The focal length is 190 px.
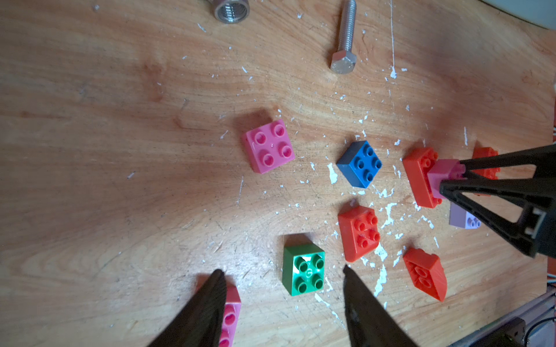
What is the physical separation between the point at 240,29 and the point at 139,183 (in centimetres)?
13.2

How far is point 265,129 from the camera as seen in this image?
0.479ft

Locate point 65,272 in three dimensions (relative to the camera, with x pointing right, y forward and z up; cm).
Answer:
(-13.0, 11.7, -5.9)

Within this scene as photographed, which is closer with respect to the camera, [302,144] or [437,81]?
[302,144]

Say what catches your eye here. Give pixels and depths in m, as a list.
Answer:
- green brick (303, 270): 0.159 m

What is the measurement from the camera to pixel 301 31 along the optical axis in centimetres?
17.8

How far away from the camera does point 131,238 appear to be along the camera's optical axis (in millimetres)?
130

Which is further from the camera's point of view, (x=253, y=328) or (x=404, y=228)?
(x=404, y=228)

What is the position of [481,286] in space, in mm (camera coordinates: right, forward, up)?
(339, 328, -187)

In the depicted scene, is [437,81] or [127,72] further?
[437,81]

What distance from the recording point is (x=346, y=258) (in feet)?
0.662

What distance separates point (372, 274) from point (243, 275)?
15.2 cm

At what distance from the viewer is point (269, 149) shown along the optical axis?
0.484 ft

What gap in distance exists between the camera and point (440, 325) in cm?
28.0

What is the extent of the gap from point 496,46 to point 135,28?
52.2cm

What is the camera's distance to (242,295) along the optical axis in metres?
0.161

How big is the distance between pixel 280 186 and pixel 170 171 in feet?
0.284

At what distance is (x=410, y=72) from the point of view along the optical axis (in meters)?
0.242
